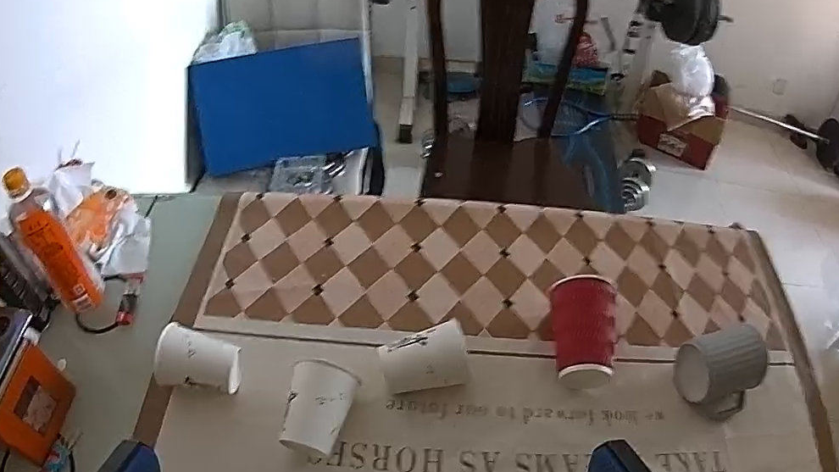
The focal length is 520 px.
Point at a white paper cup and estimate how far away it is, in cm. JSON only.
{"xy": [190, 358], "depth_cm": 55.3}
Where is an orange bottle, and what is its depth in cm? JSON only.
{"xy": [72, 273], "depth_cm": 60.8}
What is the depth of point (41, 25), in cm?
60.5
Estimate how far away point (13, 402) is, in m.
0.472
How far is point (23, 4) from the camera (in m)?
0.550
